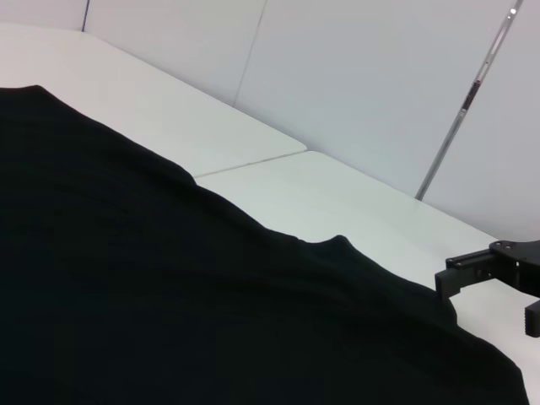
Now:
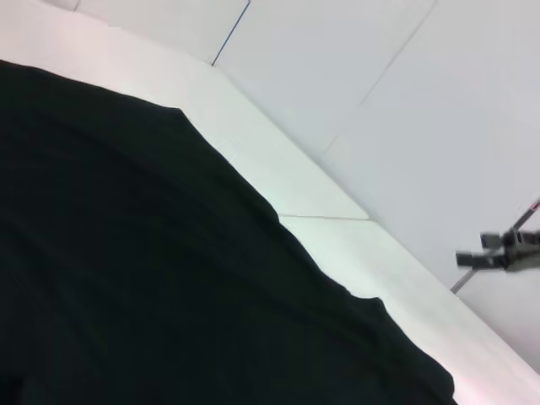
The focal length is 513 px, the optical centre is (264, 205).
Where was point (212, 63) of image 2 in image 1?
[81, 29]
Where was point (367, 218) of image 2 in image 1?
[305, 149]
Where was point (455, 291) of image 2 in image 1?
[420, 198]
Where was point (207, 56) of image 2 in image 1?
[72, 22]
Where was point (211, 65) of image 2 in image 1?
[81, 31]
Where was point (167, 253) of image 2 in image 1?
[32, 275]
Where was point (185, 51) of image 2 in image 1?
[41, 23]
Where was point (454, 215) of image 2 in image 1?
[396, 116]
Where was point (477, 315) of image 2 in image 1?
[451, 216]
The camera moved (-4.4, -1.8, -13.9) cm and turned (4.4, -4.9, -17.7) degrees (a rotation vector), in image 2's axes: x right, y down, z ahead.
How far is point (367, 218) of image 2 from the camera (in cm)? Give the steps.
In image 1: (305, 149)
Lens distortion: small
With the camera's turn undone = (305, 149) rotated by (-4.4, 4.9, 17.7) degrees = (358, 210)
Parallax in x = 358 - 367 = -9 px, too small to triangulate
Depth: about 103.6 cm
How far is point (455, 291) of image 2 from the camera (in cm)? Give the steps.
In image 1: (420, 198)
Lens distortion: small
With the camera's turn undone = (420, 198) rotated by (-4.4, 4.9, 17.7) degrees = (458, 294)
Parallax in x = 458 - 455 = 3 px, too small to triangulate
Depth: about 96.6 cm
